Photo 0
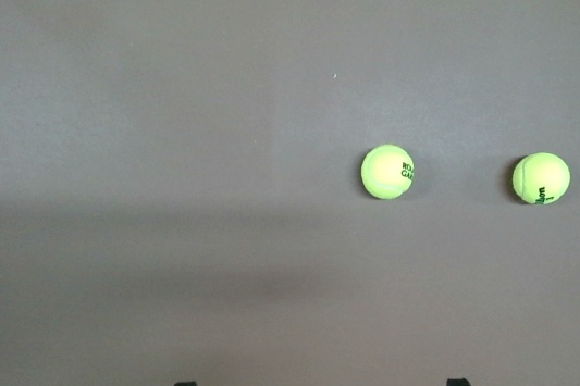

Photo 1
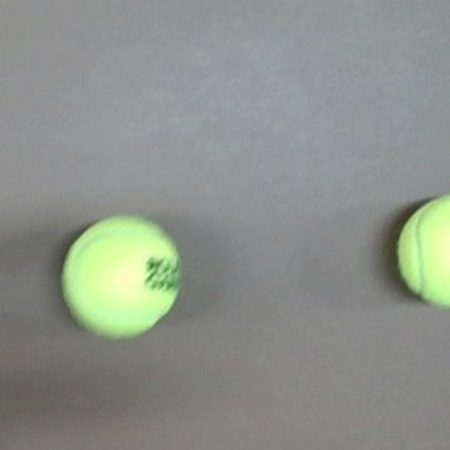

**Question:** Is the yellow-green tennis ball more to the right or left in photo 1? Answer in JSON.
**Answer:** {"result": "left"}

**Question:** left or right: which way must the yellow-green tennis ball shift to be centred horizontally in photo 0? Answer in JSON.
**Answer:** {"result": "left"}

